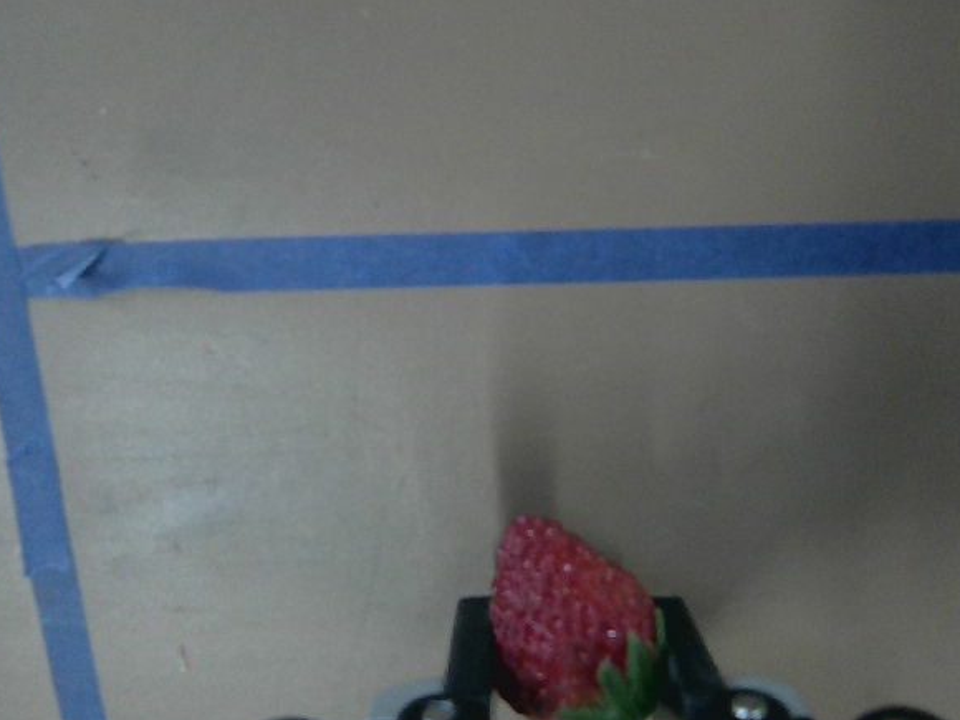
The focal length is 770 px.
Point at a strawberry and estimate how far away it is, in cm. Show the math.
Location: (578, 628)
Edges: (494, 630), (661, 630)
Span in the image = 661 - 494 = 167 px
Real span ≈ 2.9 cm
Distance from the camera = focal length · real span / span in the image = 770 · 2.9 / 167 = 13.4 cm
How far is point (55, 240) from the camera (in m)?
0.14
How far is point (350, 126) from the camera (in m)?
0.14
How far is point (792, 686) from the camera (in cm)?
16.9
